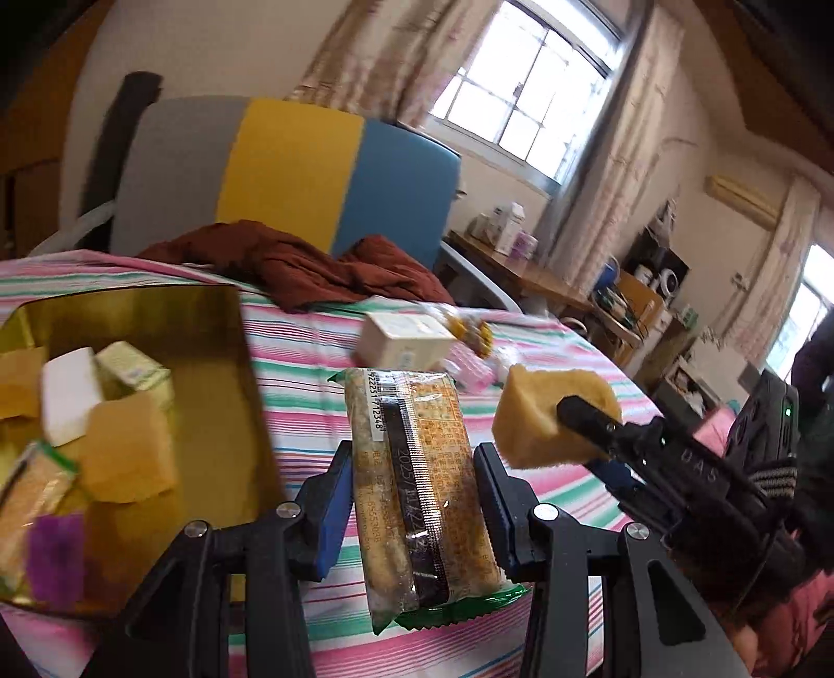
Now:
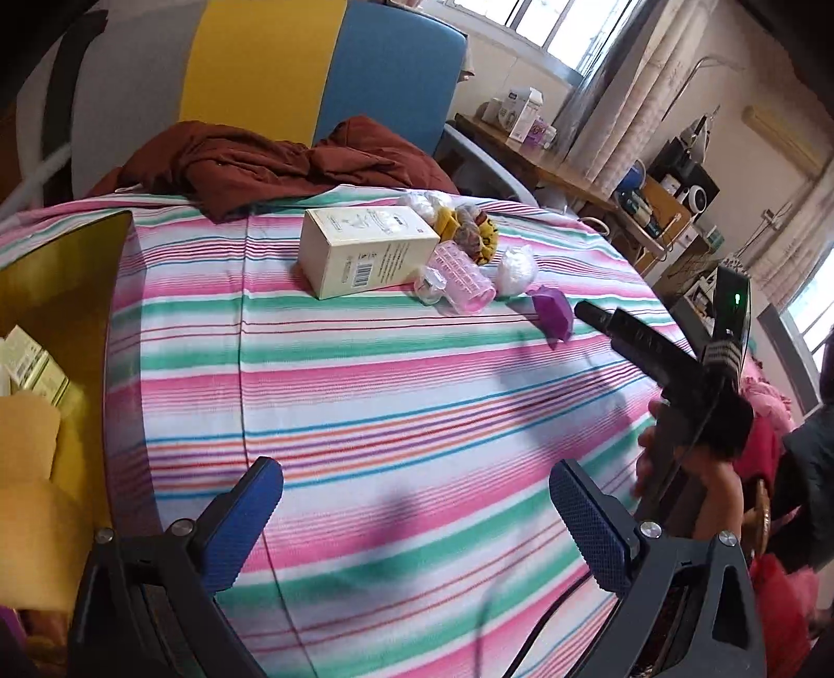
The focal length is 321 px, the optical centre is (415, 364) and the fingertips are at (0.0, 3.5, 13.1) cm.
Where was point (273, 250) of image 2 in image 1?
[334, 340]
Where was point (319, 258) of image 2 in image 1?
[376, 348]
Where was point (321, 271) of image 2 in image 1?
[378, 357]
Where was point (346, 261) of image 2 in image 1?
[397, 350]
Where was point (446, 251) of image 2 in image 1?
[458, 349]
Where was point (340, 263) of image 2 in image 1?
[393, 351]
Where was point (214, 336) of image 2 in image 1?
[303, 390]
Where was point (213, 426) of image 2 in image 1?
[312, 444]
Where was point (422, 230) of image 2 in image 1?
[443, 332]
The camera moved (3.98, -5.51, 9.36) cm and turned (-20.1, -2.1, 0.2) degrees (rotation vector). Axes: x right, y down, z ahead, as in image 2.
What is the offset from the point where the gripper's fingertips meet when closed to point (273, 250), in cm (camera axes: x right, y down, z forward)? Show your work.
In image 1: (334, 340)
Lens distortion: too large to triangulate
Estimated depth ≈ 24.1 cm
Right of the camera ≈ -12.0 cm
Down from the camera ≈ -9.7 cm
Offset = (right, down, depth) - fingertips = (-12.0, -9.7, 24.1) - (0.0, 3.5, 13.1) = (-12.0, -13.2, 11.0) cm
Between the fingers? no
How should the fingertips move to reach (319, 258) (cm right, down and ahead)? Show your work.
In image 1: (376, 348)
Lens distortion: too large to triangulate
Estimated depth ≈ 21.0 cm
Right of the camera ≈ -6.7 cm
Down from the camera ≈ -7.5 cm
Offset = (right, down, depth) - fingertips = (-6.7, -7.5, 21.0) - (0.0, 3.5, 13.1) = (-6.7, -11.0, 7.9) cm
Between the fingers? no
